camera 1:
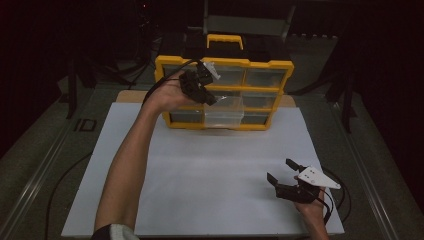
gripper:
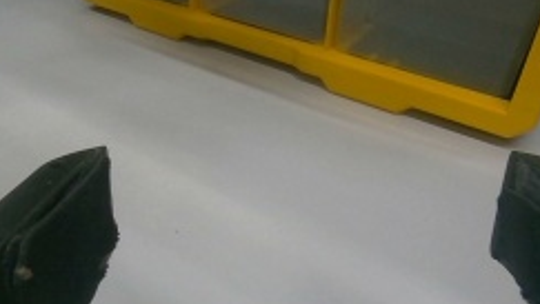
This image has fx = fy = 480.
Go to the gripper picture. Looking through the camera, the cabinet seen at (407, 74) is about 308 mm away.
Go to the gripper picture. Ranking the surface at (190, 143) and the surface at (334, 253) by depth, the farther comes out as the surface at (190, 143).
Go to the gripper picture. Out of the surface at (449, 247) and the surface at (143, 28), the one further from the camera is the surface at (143, 28).
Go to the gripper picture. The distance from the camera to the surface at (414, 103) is 305 mm.
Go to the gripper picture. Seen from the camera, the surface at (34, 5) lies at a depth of 452 mm.
